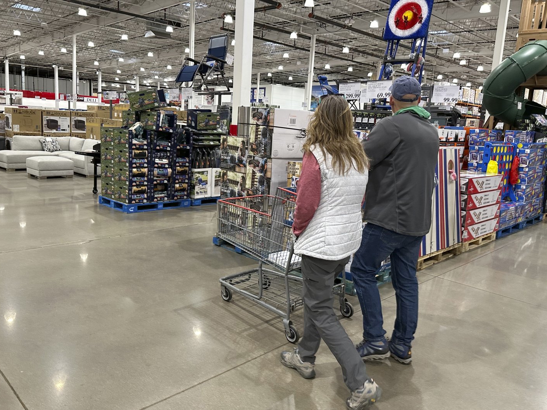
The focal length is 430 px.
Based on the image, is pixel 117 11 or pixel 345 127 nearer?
pixel 345 127

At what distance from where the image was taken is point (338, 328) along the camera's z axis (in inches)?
94.1

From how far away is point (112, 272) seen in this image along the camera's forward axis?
4327mm

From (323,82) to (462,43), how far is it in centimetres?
1932

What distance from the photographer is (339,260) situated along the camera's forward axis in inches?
92.0

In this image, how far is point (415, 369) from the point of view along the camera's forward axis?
2.84 metres

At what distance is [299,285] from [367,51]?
69.3 ft

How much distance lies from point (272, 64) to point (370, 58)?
693 cm

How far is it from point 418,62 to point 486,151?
1885mm

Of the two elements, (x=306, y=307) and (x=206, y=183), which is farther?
(x=206, y=183)

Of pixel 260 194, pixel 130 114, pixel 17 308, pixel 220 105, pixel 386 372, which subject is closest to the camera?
pixel 386 372

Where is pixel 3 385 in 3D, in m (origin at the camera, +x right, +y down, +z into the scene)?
(-1.53, 1.03, 2.41)

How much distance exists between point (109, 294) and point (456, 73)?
3150cm

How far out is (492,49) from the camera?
838 inches

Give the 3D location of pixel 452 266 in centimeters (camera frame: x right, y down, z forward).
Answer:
(213, 74, 507)

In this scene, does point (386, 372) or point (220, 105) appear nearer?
point (386, 372)

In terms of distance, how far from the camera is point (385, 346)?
9.42ft

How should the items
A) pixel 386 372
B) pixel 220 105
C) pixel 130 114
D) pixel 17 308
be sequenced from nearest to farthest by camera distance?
pixel 386 372, pixel 17 308, pixel 130 114, pixel 220 105

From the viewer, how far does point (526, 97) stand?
8.72m

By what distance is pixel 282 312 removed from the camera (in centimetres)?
319

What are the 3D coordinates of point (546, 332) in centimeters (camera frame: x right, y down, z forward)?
(224, 105, 350)

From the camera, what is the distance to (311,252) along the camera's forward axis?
2.30 m

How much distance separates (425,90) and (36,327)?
837 cm
